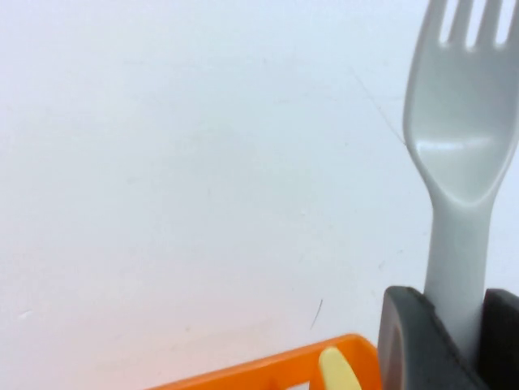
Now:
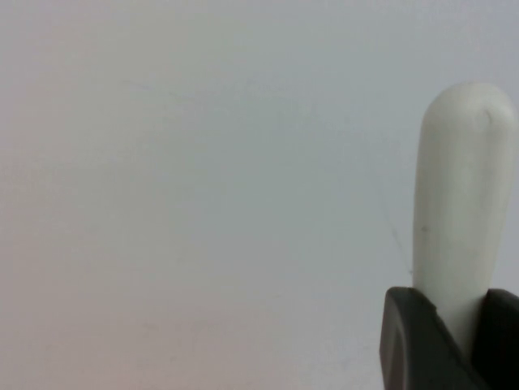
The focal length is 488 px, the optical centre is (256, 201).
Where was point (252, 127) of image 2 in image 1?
[250, 71]
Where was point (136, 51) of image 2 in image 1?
[138, 27]
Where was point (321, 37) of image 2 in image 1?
out of view
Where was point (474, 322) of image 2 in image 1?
on the gripper
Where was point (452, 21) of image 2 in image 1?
out of view
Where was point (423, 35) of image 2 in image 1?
out of view
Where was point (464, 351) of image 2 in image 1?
on the gripper
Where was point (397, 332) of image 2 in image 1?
on the gripper
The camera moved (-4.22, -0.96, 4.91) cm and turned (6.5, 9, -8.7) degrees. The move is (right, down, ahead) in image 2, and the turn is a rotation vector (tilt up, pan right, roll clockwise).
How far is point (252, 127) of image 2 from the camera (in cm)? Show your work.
In image 1: (250, 71)
Lens distortion: small
With the camera's turn undone = (250, 71) rotated by (-6.5, -9, 8.7) degrees = (189, 122)
Parallax in x = 189 - 252 = -63 px
Pixels from centre = 189 - 256 = -67 px
Depth = (focal length * move right - pixels from centre * move ahead) / parallax = (488 * (-4.22) - (-67) * 4.91) / (-63) = (-2059.36 - (-328.97)) / (-63) = -1730.39 / (-63) = 27.5 cm
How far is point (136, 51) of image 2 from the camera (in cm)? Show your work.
In image 1: (138, 27)
Lens distortion: small
With the camera's turn undone = (138, 27) rotated by (-6.5, -9, 8.7) degrees = (84, 59)
Parallax in x = 84 - 136 = -52 px
Pixels from centre = 84 - 256 = -172 px
Depth = (focal length * move right - pixels from centre * move ahead) / parallax = (488 * (-4.22) - (-172) * 4.91) / (-52) = (-2059.36 - (-844.52)) / (-52) = -1214.84 / (-52) = 23.4 cm
